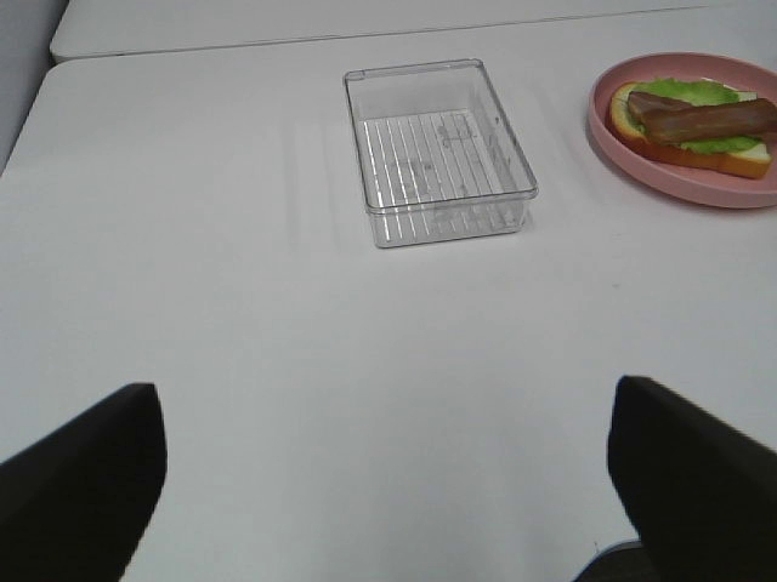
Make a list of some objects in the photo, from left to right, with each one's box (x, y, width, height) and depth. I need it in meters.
1. pink plate: [588, 53, 189, 156], 0.485 m
2. sandwich: [608, 78, 169, 101], 0.519 m

